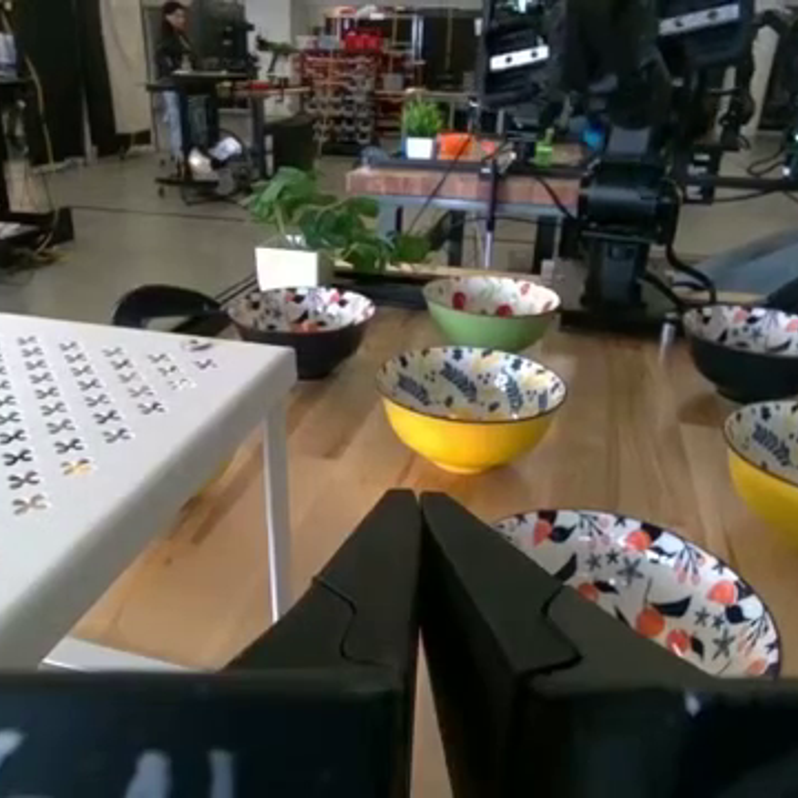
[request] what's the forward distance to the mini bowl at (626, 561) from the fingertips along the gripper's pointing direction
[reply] 17.6 cm
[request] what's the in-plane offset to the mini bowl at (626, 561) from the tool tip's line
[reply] right 10.5 cm / down 11.7 cm
